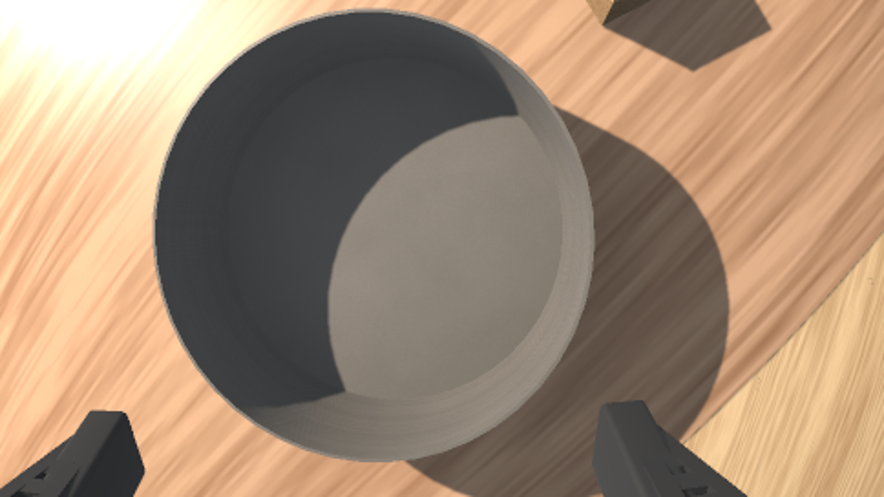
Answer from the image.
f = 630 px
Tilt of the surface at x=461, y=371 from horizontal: 1°
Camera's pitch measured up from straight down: 8°
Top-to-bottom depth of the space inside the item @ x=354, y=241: 0.044 metres
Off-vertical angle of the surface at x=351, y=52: 9°
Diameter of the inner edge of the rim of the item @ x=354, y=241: 0.129 metres
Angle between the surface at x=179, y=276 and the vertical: 2°
